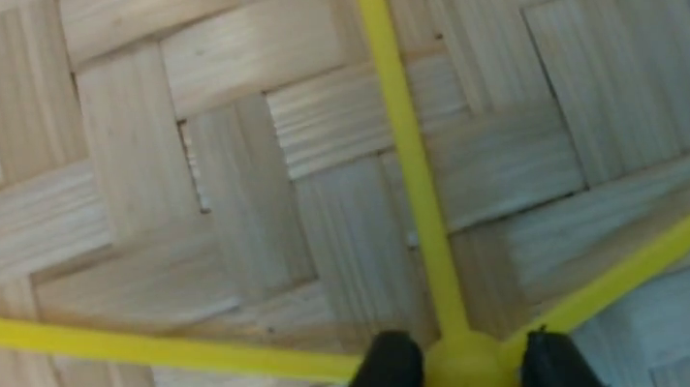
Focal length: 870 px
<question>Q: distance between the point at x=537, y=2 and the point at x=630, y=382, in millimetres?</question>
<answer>62 mm.</answer>
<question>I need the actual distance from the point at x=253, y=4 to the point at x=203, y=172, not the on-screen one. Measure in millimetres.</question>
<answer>28 mm.</answer>
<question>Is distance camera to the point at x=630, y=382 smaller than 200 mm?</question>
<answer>Yes.</answer>
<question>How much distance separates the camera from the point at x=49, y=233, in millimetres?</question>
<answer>144 mm.</answer>
